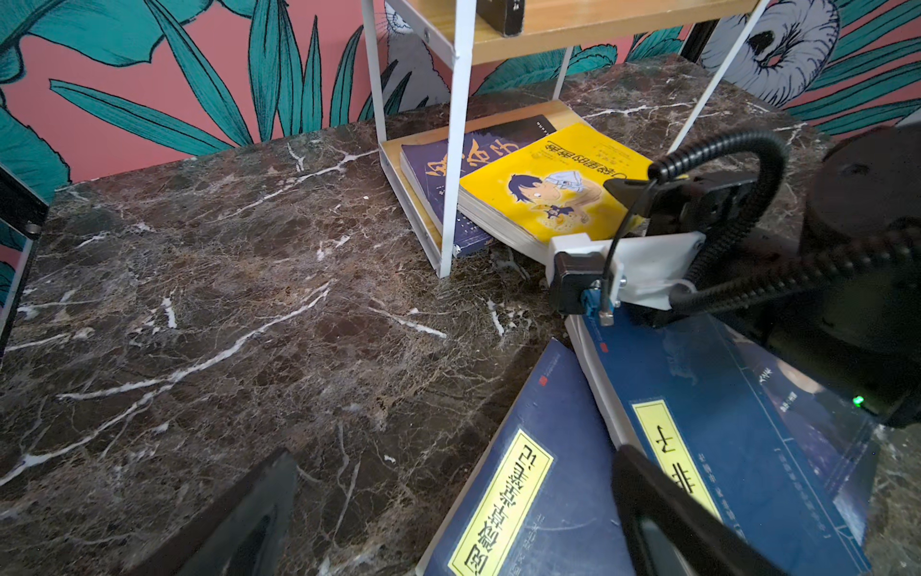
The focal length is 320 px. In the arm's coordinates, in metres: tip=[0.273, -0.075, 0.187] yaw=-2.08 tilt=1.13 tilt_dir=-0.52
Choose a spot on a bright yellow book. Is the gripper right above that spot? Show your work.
Bright yellow book: pixel (548, 184)
Where the gripper would land: (444, 514)
Gap right in the picture ≈ 0.106 m
Gap up in the picture ≈ 0.256 m
Picture right, in the arm's axes = (cos(yaw), sin(yaw)) = (cos(-2.08), sin(-2.08)) = (-0.487, -0.873)
Picture up, in the arm's axes = (-sin(yaw), cos(yaw)) = (0.873, -0.487)
Move = gap right × picture right + gap up × picture up = 0.106 × (-0.487, -0.873) + 0.256 × (0.873, -0.487) = (0.172, -0.217) m
New position = tip + move = (0.273, -0.075) + (0.172, -0.217) = (0.445, -0.292) m
Distance to move = √(0.172² + (-0.217)²) = 0.277 m
Lined up (within 0.02 m)? 0.277 ≥ 0.02, so no
